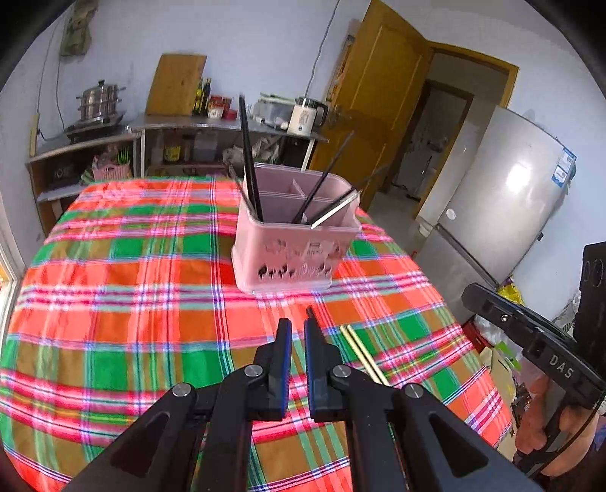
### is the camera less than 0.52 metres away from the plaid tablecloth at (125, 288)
Yes.

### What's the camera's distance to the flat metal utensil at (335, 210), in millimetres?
Around 255 millimetres.

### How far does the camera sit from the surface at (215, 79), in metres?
The camera is 1.091 metres from the surface at (215, 79).

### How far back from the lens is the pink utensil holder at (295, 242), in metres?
Close to 0.271 metres.

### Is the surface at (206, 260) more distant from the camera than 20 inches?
No.

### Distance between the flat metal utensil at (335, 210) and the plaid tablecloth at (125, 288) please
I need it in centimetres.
Approximately 28.1 centimetres.

